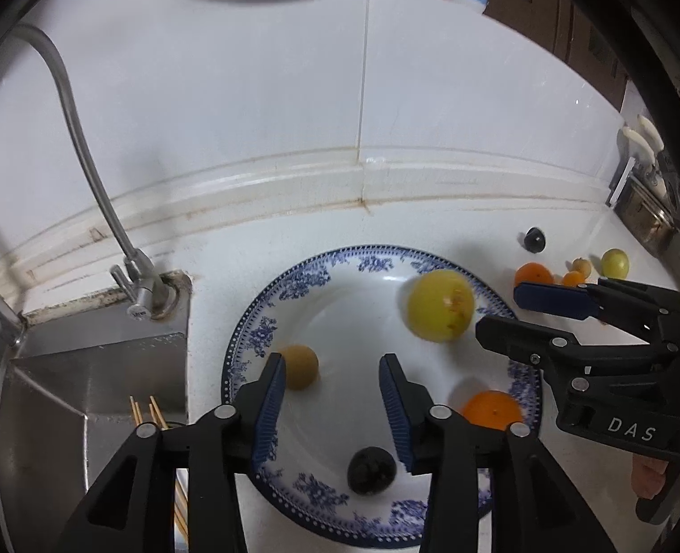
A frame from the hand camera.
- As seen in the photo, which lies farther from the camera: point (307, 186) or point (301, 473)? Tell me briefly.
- Of point (307, 186) and point (301, 473), the more distant from the viewpoint is point (307, 186).
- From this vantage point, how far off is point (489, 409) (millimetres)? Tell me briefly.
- Point (489, 409) has a depth from the camera of 120 millimeters.
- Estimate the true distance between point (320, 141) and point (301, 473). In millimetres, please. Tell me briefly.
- The straight-line distance between point (320, 141) and point (301, 473) is 272 millimeters.
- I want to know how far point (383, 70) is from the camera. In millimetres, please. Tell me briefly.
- The z-distance from the camera to point (383, 70) is 205 millimeters.
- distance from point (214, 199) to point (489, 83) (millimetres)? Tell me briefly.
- In the real scene, point (214, 199) and point (489, 83) are separated by 333 millimeters, point to point.
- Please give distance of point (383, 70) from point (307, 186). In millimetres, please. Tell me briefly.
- Measured in 3D, the distance from point (383, 70) to point (307, 186) is 143 millimeters.
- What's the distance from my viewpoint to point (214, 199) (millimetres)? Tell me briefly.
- The estimated depth of point (214, 199) from the camera is 246 millimeters.
